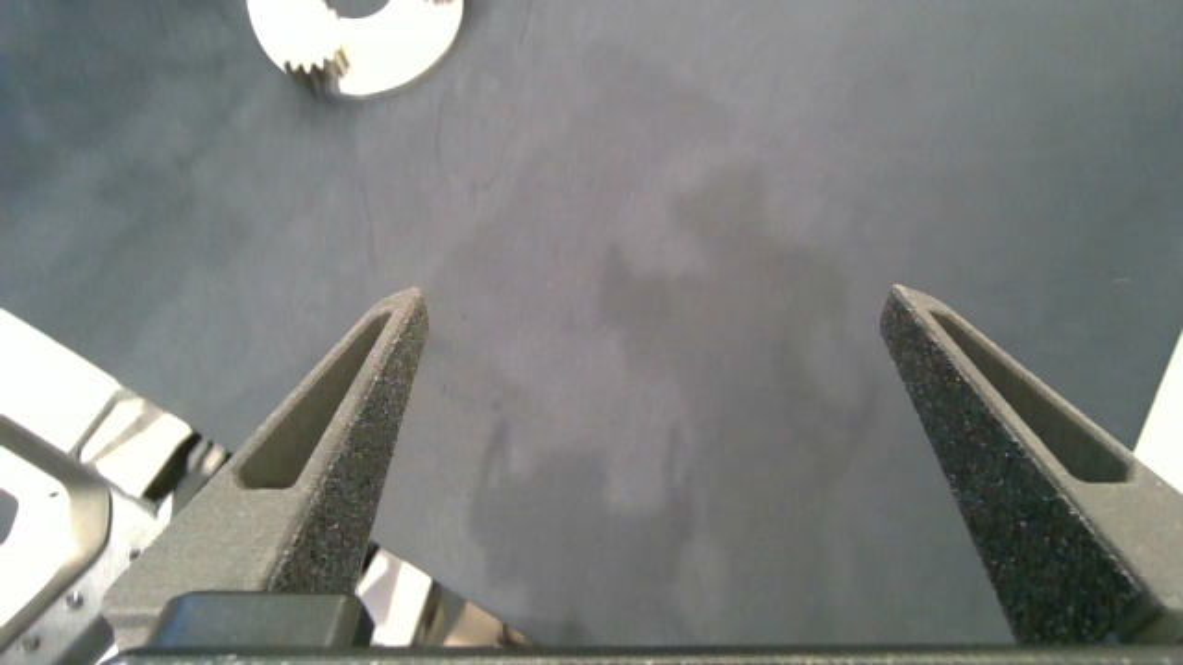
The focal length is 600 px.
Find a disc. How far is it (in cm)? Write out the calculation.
Location: (400, 45)
Edge pixels: (263, 48), (448, 48)
Size in the image = 448 − 263 = 185 px
True size ≈ 11.7 cm
Depth = focal length × true size / size in the image = 600 × 11.7 / 185 = 37.9 cm
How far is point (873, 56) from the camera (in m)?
0.412
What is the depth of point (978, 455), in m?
0.092
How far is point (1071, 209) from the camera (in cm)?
40.2
